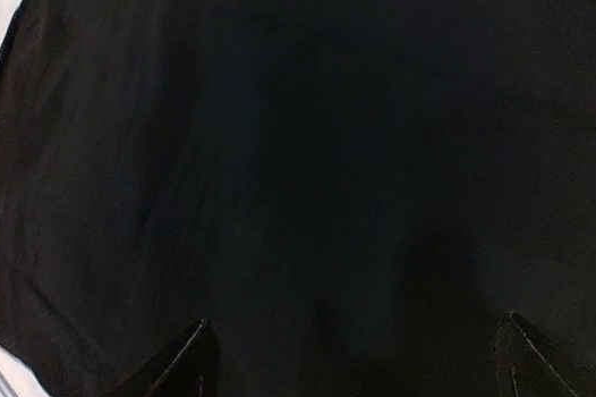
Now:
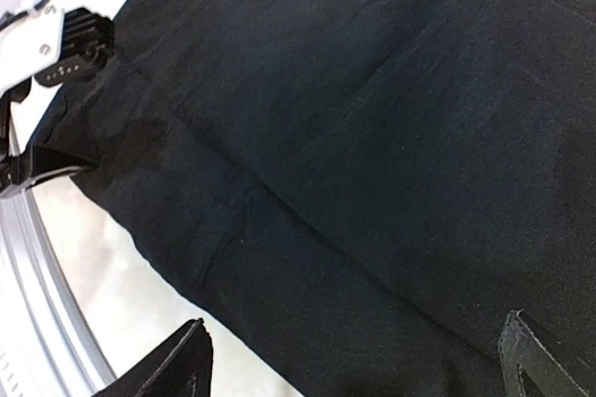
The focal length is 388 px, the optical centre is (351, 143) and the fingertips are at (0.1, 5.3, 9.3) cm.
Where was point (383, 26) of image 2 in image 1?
[144, 162]
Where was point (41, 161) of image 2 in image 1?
out of view
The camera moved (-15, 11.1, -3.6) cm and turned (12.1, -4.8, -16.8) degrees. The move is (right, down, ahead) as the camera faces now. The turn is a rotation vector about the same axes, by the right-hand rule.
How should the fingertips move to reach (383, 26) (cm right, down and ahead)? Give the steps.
Same point in image 1: (144, 162)
Lens distortion: too large to triangulate
Depth ≈ 28.6 cm
Right of the camera ≈ 2.4 cm
Down from the camera ≈ -8.9 cm
Offset = (right, down, depth) - fingertips = (2.4, -8.9, 28.6) - (0.1, 5.3, 9.3) = (2.3, -14.2, 19.3) cm
Between the fingers? no
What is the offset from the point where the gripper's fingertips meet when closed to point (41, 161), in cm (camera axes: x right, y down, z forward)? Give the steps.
Same point in image 1: out of view, so can't triangulate
Depth ≈ 19.2 cm
Right of the camera ≈ -19.9 cm
Down from the camera ≈ 1.1 cm
Offset = (right, down, depth) - fingertips = (-19.9, 1.1, 19.2) - (0.1, 5.3, 9.3) = (-20.0, -4.2, 9.9) cm
Between the fingers? no
